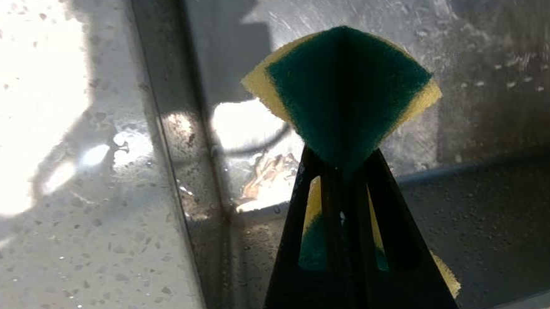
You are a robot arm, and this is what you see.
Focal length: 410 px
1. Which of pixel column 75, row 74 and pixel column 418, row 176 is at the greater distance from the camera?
pixel column 418, row 176
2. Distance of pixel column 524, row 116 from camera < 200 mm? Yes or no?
no
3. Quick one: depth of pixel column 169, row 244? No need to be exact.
around 181 mm
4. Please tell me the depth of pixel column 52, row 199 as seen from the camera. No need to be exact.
around 168 mm
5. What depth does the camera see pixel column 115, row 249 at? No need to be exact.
around 177 mm
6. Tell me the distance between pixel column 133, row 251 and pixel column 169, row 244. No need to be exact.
around 15 mm
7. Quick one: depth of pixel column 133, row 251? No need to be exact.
around 178 mm
